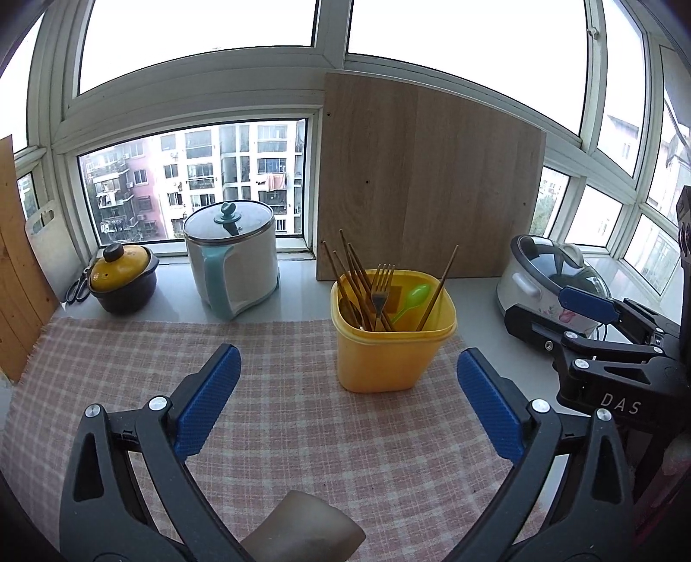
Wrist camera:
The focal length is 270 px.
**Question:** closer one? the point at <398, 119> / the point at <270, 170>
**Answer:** The point at <398, 119>

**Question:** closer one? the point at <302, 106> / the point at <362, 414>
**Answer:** The point at <362, 414>

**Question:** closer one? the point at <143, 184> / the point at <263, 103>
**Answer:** The point at <263, 103>

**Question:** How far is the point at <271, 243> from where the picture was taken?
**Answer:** 17.6 inches

